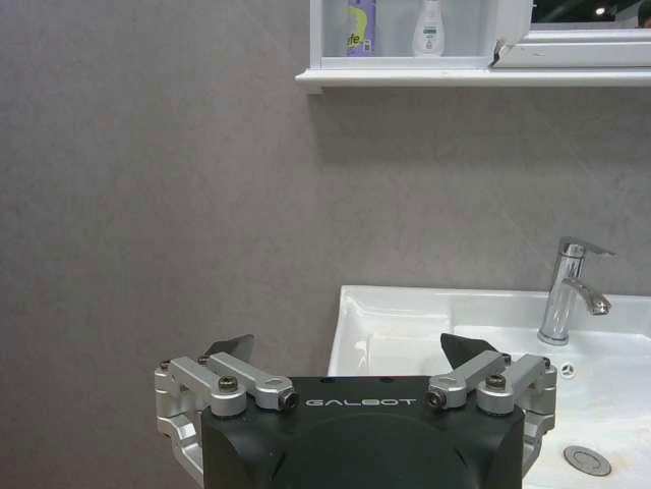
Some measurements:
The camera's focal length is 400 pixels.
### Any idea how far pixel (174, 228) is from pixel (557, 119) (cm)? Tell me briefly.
75.8 centimeters or so.

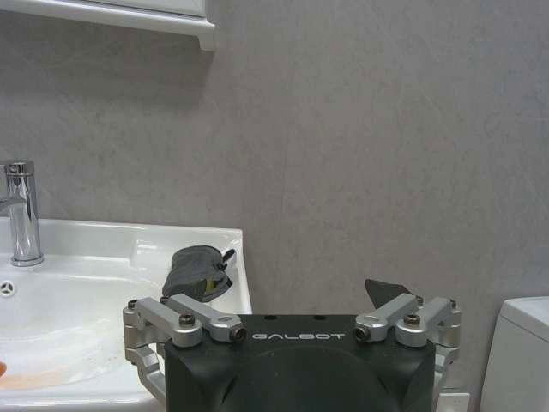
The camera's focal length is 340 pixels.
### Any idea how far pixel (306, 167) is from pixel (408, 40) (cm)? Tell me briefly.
35.5 centimeters or so.

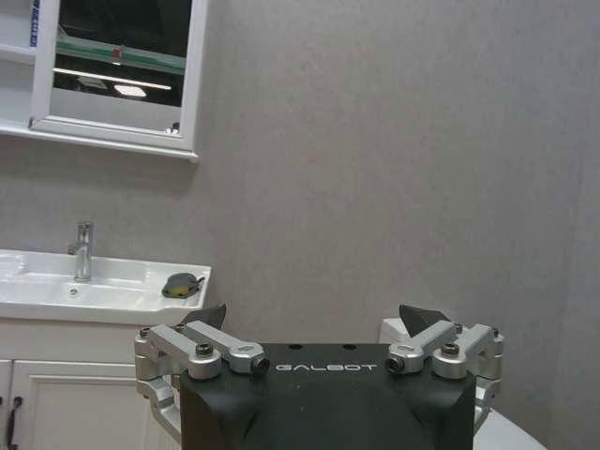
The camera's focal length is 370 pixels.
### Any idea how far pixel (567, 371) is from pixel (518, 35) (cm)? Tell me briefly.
145.7 centimeters or so.

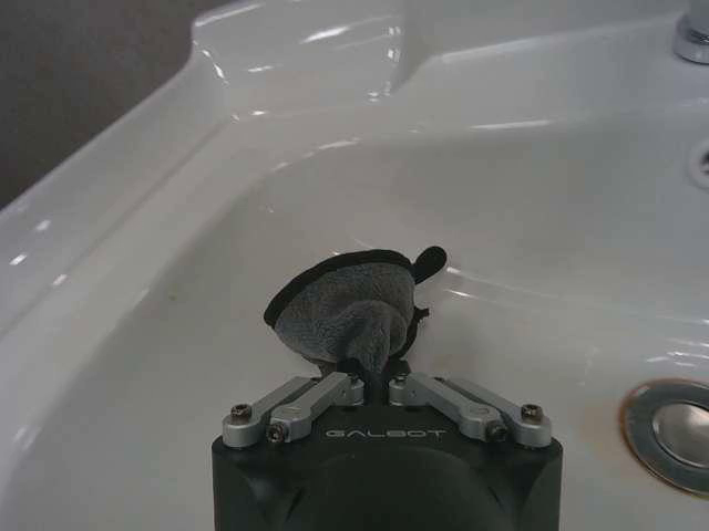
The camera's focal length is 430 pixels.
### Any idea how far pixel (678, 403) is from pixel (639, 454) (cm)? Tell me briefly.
3.6 centimeters or so.

